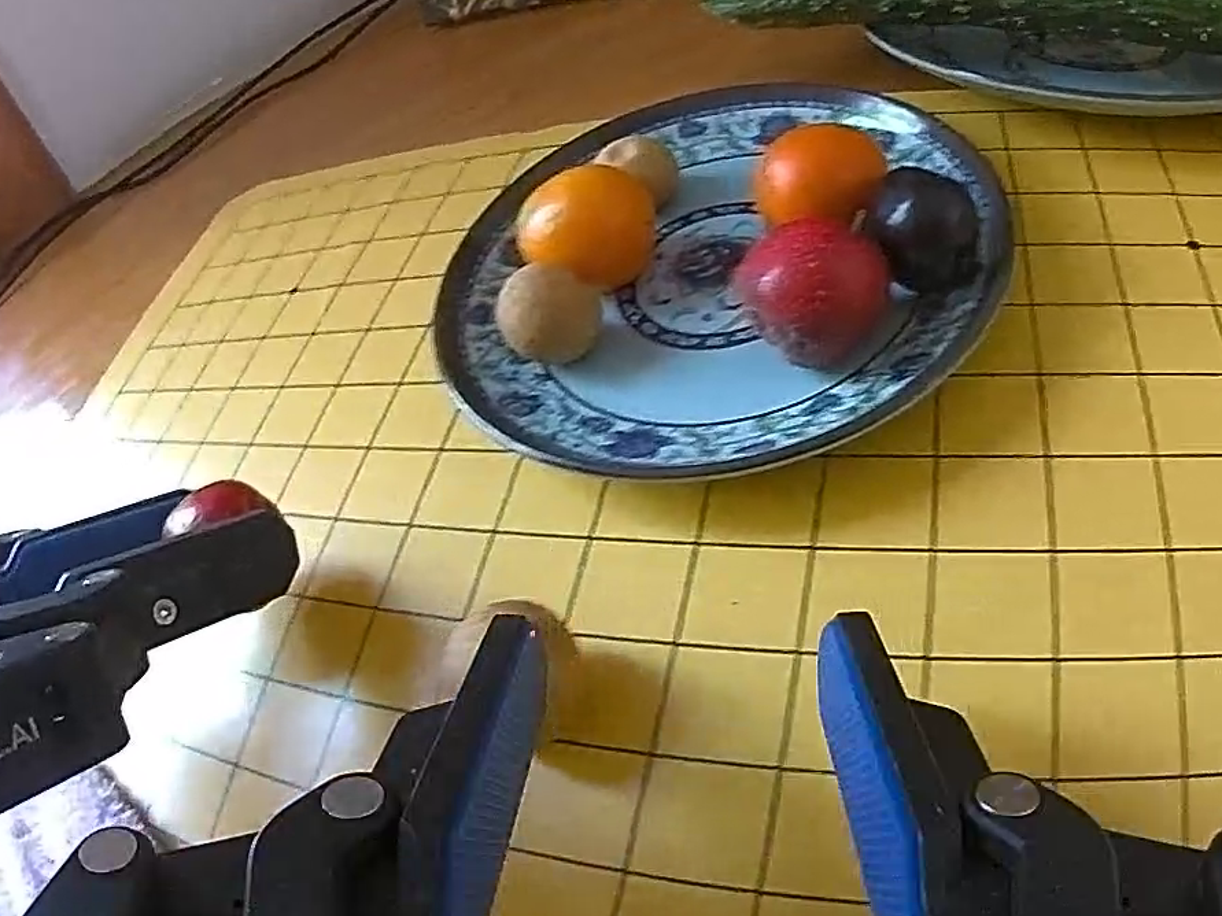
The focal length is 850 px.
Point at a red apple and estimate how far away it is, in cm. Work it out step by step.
Position in the image: (809, 281)
Endpoints: (763, 235), (866, 337)
Size in pixels = √((866 - 763)² + (337 - 235)²) = 145 px
True size ≈ 3.1 cm
Depth = focal length · true size / size in pixels = 850 · 3.1 / 145 = 18.2 cm
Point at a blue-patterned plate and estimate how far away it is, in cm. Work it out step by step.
Position in the image: (680, 392)
Endpoints: (441, 367), (1004, 198)
Size in pixels = √((1004 - 441)² + (367 - 198)²) = 588 px
True size ≈ 14.6 cm
Depth = focal length · true size / size in pixels = 850 · 14.6 / 588 = 21.1 cm
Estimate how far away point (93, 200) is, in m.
0.436
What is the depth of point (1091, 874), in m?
0.064
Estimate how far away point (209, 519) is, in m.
0.162
